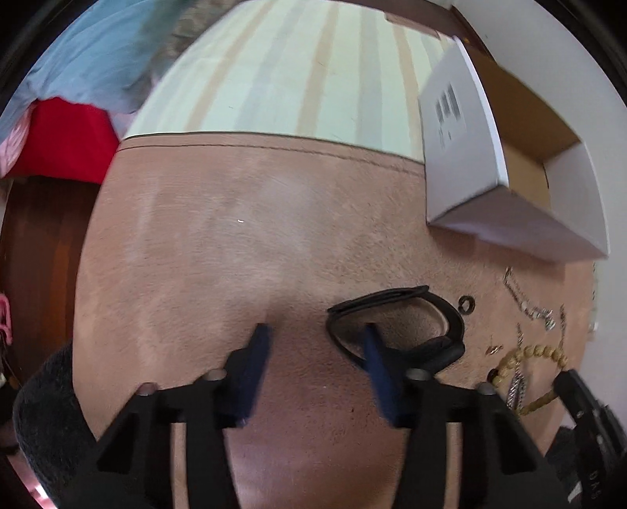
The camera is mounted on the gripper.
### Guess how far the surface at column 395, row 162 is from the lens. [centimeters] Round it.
14

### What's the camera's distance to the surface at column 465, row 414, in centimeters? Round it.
6

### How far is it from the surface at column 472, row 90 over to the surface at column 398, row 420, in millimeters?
157

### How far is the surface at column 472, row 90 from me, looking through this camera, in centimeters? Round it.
9

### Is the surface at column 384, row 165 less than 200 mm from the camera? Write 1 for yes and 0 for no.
1

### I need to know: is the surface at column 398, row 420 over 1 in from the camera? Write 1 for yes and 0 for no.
1

